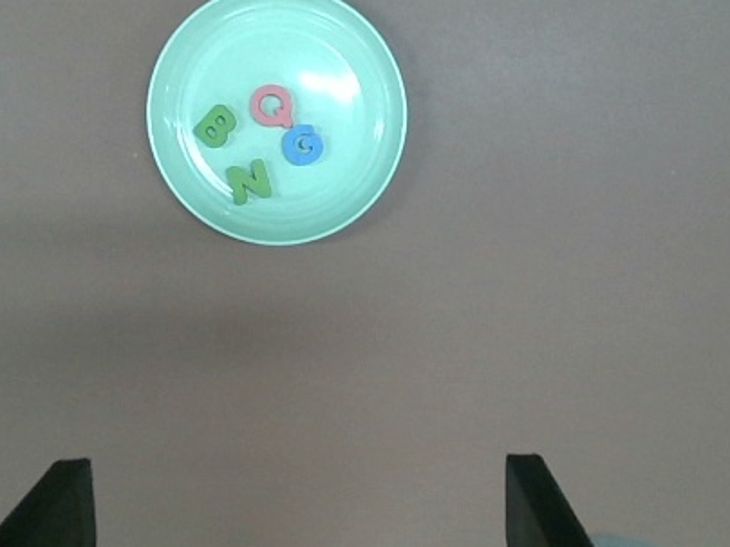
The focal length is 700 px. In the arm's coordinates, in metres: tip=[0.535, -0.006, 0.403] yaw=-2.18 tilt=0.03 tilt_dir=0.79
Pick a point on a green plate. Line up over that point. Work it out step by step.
Green plate: at (346, 67)
Spot straight below the gripper: (342, 231)
Gap right in the picture ≈ 0.004 m
Gap up in the picture ≈ 0.130 m
Picture right, in the arm's axes = (cos(yaw), sin(yaw)) = (cos(-2.18), sin(-2.18)) = (-0.572, -0.820)
Picture up, in the arm's axes = (-sin(yaw), cos(yaw)) = (0.820, -0.572)
Move = gap right × picture right + gap up × picture up = 0.004 × (-0.572, -0.820) + 0.130 × (0.820, -0.572) = (0.104, -0.078) m
Goal = tip + move = (0.535, -0.006) + (0.104, -0.078) = (0.639, -0.084) m
Distance to move = √(0.104² + (-0.078)²) = 0.130 m
Lined up before moving (within 0.02 m)? 0.130 ≥ 0.02, so no
